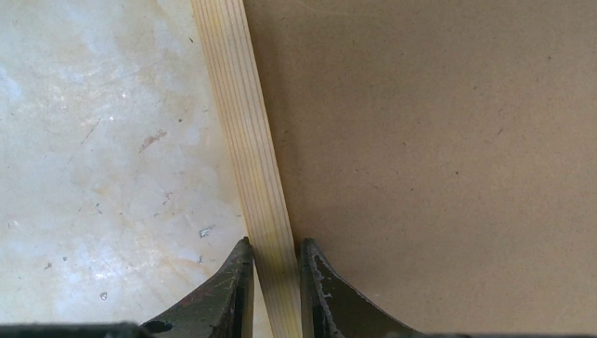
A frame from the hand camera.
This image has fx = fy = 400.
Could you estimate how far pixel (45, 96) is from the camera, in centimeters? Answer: Roughly 13.2 centimeters.
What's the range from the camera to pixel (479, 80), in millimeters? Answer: Roughly 147 millimeters.
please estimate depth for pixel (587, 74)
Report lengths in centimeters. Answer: Roughly 15.4 centimeters.
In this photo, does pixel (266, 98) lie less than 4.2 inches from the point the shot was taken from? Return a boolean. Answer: False
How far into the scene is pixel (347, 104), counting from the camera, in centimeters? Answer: Roughly 14.1 centimeters.
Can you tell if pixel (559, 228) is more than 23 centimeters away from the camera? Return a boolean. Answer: False
